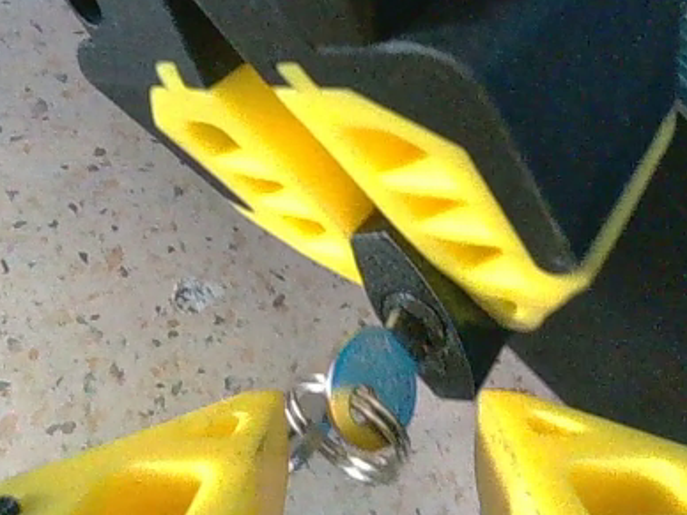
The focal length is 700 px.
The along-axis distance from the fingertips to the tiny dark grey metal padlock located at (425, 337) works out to 0.3 inches.
